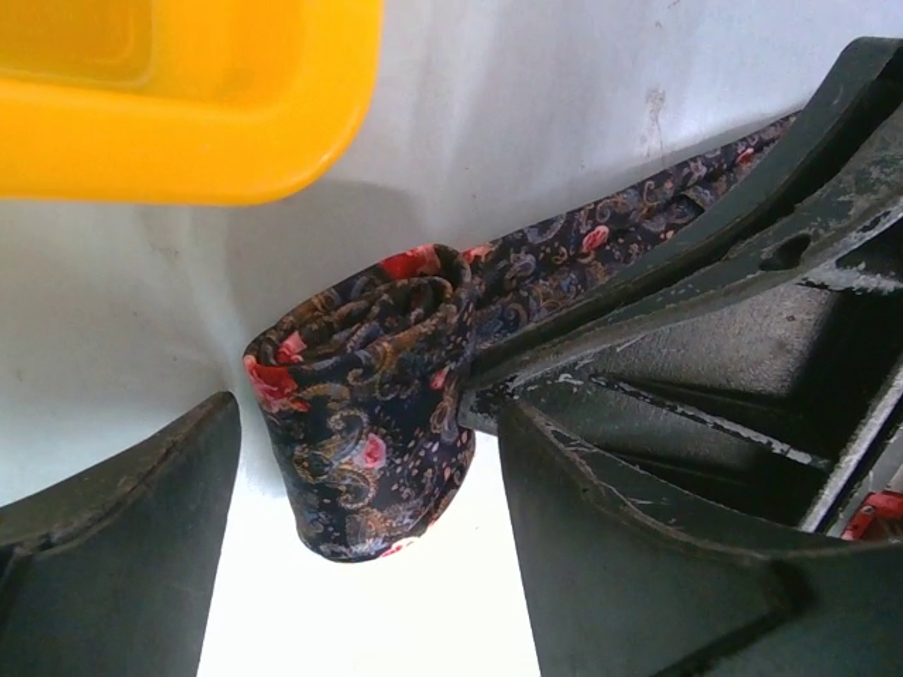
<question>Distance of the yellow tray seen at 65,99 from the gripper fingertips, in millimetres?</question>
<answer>About 101 millimetres.</answer>
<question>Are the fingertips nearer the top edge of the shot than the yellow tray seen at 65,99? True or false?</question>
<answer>False.</answer>
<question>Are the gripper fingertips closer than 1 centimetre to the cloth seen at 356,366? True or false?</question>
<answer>False</answer>
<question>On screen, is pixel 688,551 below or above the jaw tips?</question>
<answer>Below.</answer>
